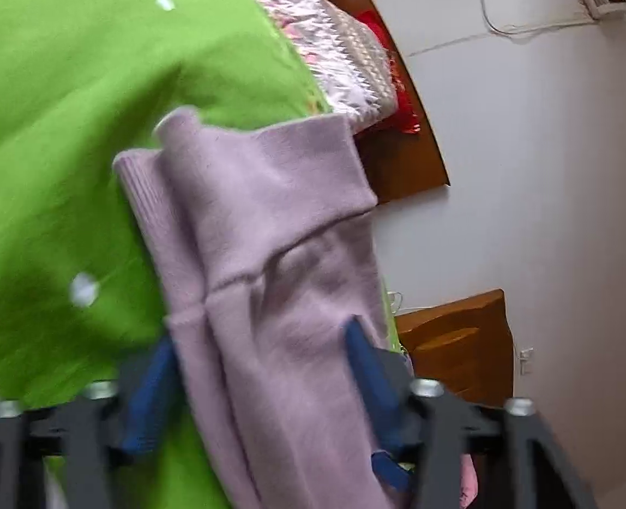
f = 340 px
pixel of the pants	column 268, row 208
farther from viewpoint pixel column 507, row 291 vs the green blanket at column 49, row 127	pixel column 507, row 291
